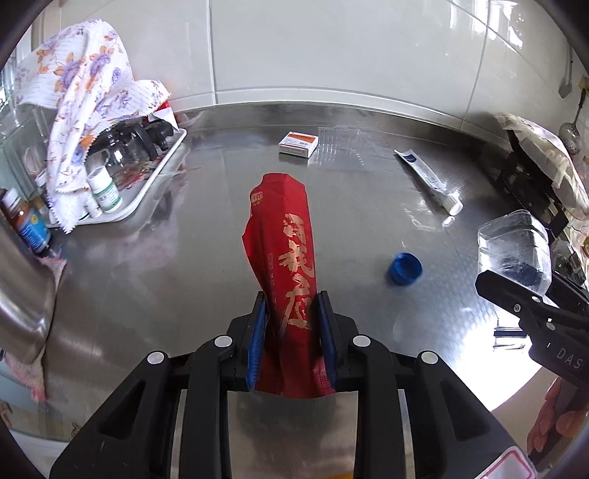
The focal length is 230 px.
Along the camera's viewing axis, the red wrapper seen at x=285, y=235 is 12.1 cm out.
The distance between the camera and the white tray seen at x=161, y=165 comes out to 28.1 cm.
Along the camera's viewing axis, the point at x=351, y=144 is 36.3 cm out.
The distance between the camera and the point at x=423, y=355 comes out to 6.3 cm.
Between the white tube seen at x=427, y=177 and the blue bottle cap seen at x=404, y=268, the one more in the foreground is the blue bottle cap.
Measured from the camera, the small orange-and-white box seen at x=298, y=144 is 31.3 cm away.
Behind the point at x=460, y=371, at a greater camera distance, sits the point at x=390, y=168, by 18.7 cm.
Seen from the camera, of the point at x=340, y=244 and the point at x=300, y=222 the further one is the point at x=340, y=244.
